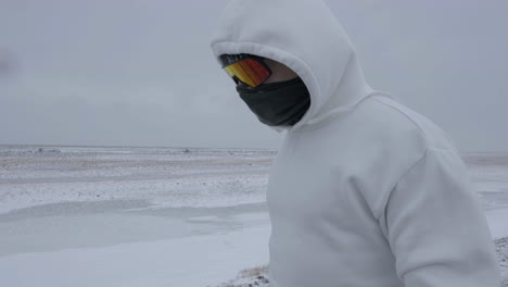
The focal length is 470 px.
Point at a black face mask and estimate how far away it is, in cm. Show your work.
Pixel: (277, 101)
Edge pixels: (240, 97), (309, 103)
Size in pixels = √((309 - 240)² + (103 - 97)²) = 69 px
Real size ≈ 14.5 cm
Depth = focal length · real size / size in pixels = 470 · 14.5 / 69 = 98.8 cm
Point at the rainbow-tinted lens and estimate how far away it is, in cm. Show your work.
Pixel: (249, 71)
Edge pixels: (224, 67), (269, 75)
Size in pixels = √((269 - 224)² + (75 - 67)²) = 46 px
Real size ≈ 9.5 cm
Depth = focal length · real size / size in pixels = 470 · 9.5 / 46 = 97.1 cm
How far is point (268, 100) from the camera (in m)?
0.973
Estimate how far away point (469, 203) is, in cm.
80.2
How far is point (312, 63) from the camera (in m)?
0.886
